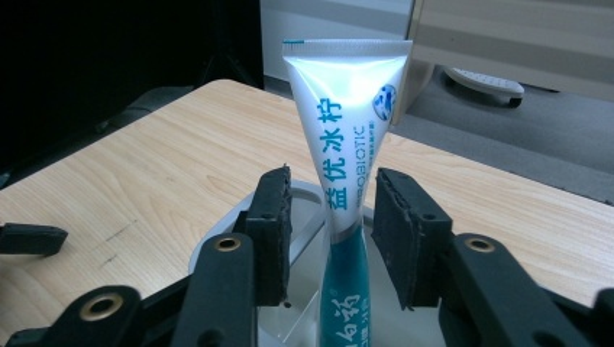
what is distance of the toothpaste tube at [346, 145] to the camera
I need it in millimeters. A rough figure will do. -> 89 mm.
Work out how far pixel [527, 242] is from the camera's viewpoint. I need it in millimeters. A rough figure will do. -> 272 mm.
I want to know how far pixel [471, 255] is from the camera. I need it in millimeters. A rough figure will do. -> 64 mm.
